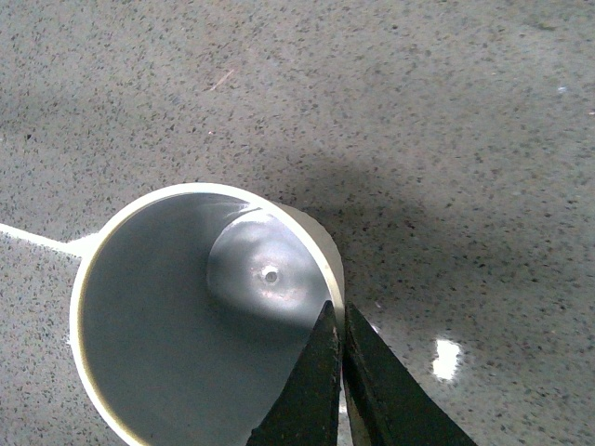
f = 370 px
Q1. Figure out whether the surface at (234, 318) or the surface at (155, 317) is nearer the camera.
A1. the surface at (155, 317)

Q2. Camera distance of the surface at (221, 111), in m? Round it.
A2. 0.23 m

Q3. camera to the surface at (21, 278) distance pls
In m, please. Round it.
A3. 0.26 m

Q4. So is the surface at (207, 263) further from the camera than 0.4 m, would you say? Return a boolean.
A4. false

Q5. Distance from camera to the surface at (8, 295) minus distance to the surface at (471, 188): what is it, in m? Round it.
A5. 0.07 m

